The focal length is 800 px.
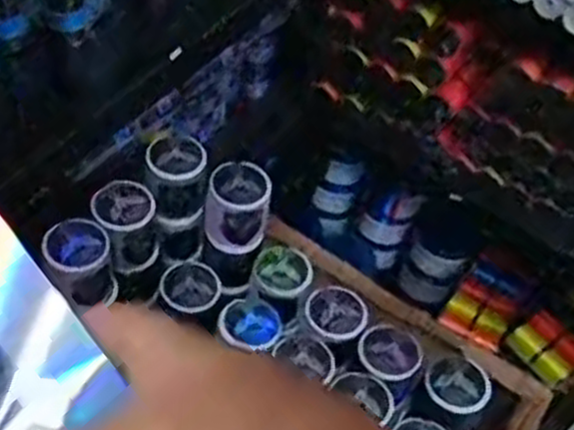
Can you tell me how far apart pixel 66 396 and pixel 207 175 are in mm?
426

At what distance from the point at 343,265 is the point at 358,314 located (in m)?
0.64

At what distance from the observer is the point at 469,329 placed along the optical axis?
161.2 cm

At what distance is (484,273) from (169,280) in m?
1.00

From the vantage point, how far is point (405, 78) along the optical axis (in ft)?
4.33

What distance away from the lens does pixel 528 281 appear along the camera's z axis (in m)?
1.56

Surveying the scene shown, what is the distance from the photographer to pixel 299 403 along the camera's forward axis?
335 mm

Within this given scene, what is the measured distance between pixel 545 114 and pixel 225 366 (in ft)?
3.28

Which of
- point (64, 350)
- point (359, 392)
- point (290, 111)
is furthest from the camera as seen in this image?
point (290, 111)

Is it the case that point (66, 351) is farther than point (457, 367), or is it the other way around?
point (457, 367)

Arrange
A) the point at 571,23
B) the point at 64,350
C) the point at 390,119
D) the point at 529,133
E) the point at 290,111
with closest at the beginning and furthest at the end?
the point at 64,350 → the point at 571,23 → the point at 529,133 → the point at 390,119 → the point at 290,111

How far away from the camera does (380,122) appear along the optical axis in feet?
4.71

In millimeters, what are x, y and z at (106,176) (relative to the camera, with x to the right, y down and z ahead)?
(-218, -47, 957)

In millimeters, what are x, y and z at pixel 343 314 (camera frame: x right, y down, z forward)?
(51, 90, 722)

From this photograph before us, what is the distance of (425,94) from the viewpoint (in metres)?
1.31

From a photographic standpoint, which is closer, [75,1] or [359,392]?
[359,392]

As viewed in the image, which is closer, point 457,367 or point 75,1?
point 457,367

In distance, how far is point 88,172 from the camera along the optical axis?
0.95 meters

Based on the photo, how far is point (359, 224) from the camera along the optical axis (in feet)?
5.86

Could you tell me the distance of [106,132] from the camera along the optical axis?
3.134 ft

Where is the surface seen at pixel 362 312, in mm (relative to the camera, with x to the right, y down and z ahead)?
(67, 88, 720)

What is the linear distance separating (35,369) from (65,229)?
355mm

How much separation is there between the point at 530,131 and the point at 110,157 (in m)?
0.66
